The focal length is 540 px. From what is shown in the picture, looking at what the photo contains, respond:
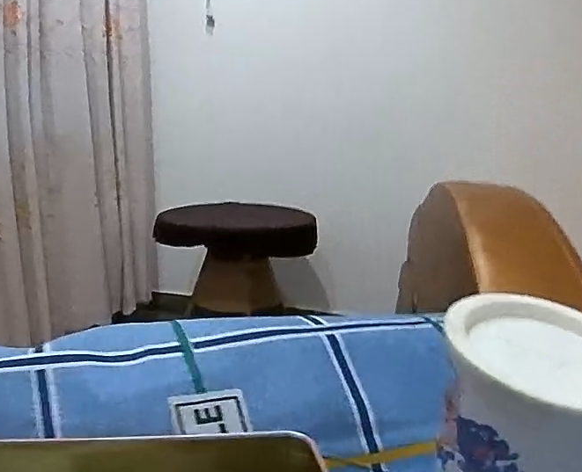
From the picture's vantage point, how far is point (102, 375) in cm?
25.0

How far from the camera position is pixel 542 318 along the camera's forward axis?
0.818 feet

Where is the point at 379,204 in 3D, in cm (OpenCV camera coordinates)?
(39.3, -15.2, 240.6)

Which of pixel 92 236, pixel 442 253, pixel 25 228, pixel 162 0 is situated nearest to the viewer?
pixel 442 253

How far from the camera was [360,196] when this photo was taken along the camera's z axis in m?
2.41

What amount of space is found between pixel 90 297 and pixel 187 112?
966 mm

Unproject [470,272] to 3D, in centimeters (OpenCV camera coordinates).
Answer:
(38.2, 6.0, 111.1)

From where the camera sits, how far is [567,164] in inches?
87.49

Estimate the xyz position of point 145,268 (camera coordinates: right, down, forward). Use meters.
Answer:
(-0.648, 0.138, 2.371)

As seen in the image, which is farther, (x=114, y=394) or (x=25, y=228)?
(x=25, y=228)

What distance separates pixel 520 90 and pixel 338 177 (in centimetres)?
93.7

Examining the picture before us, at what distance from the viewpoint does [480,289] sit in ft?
3.41

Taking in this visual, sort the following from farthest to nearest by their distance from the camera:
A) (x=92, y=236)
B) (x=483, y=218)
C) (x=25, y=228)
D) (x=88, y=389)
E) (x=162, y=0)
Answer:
(x=162, y=0), (x=92, y=236), (x=25, y=228), (x=483, y=218), (x=88, y=389)

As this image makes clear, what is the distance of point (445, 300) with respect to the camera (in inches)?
53.33

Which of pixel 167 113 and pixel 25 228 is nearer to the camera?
pixel 25 228

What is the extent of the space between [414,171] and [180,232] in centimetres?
107.2

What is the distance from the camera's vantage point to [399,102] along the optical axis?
2.30 meters

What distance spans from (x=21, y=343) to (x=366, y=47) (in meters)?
1.83

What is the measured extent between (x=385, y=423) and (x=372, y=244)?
2.20 metres

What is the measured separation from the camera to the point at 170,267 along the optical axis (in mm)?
2559

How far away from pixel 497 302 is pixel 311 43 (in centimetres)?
224.0

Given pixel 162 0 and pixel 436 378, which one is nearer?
pixel 436 378

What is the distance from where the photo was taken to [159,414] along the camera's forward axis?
24.3 centimetres
